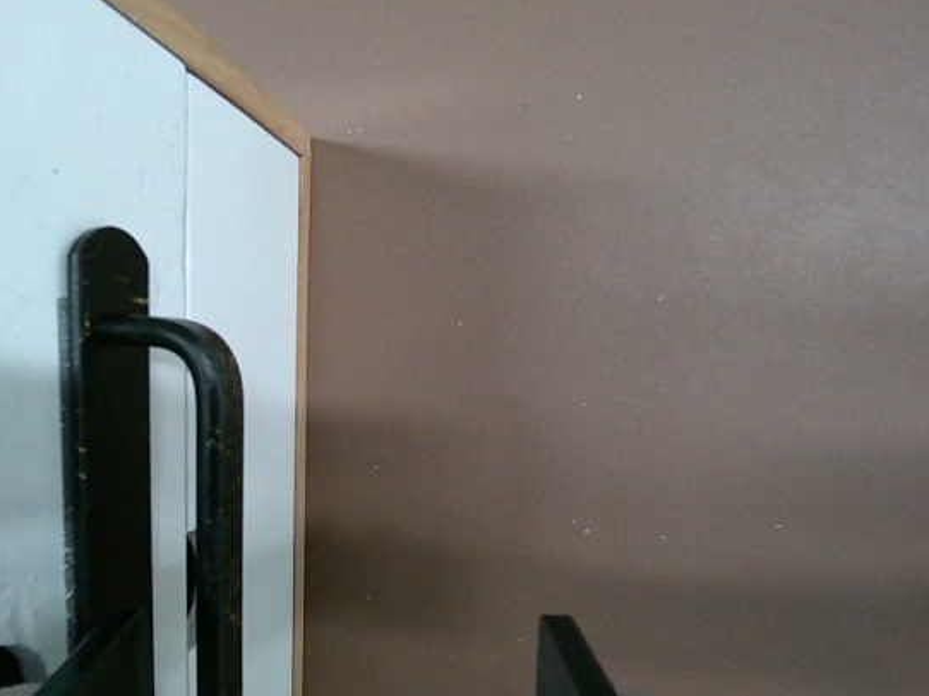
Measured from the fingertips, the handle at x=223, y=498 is 5cm away.
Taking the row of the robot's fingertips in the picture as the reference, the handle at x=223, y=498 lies above it.
